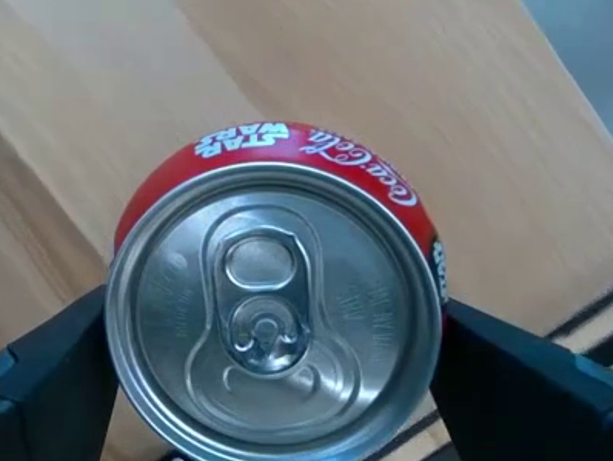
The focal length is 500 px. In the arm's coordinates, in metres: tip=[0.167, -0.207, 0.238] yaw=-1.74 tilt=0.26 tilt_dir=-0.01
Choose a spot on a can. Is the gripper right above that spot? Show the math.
Can: at (278, 293)
Spot straight below the gripper: (283, 309)
Gap right in the picture ~ -0.002 m
Gap up in the picture ~ 0.010 m
Picture right, in the arm's axes = (cos(yaw), sin(yaw)) = (cos(-1.74), sin(-1.74)) = (-0.168, -0.986)
Picture up, in the arm's axes = (-sin(yaw), cos(yaw)) = (0.986, -0.168)
Move = gap right * picture right + gap up * picture up = -0.002 * (-0.168, -0.986) + 0.010 * (0.986, -0.168) = (0.010, 0.000) m
Goal = tip + move = (0.167, -0.207) + (0.010, 0.000) = (0.177, -0.207) m
Distance to move = sqrt(0.010**2 + 0.000**2) = 0.010 m
Lined up (within 0.02 m)? 0.010 < 0.02, so yes
